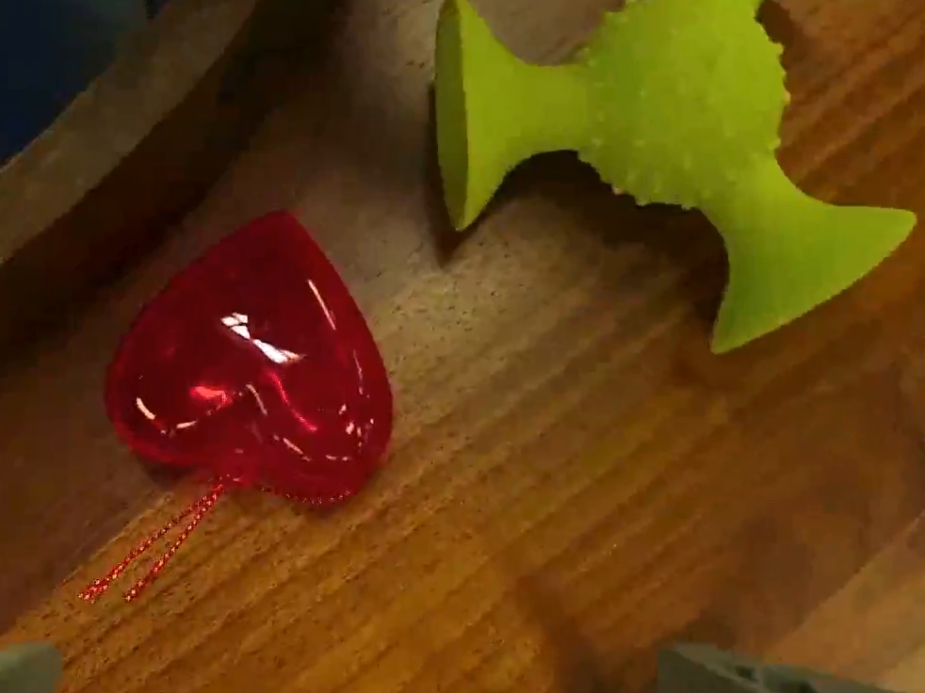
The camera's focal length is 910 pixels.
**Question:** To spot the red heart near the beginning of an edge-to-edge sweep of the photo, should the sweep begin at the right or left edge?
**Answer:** left

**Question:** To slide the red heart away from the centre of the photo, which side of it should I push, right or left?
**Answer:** right

